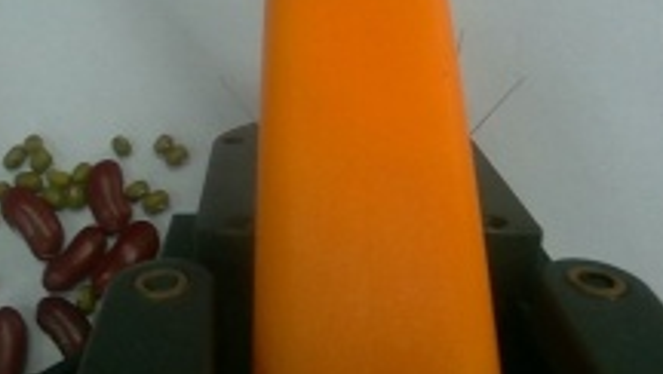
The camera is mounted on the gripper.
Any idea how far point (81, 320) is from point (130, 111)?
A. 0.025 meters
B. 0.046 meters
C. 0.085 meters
B
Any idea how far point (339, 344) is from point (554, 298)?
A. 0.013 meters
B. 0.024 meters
B
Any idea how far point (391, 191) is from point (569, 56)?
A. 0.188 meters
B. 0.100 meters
B
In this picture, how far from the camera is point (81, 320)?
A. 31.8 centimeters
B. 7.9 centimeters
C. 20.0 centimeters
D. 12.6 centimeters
D
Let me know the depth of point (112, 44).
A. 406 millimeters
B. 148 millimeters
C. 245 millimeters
B
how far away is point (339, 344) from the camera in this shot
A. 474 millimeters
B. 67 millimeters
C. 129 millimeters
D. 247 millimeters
B
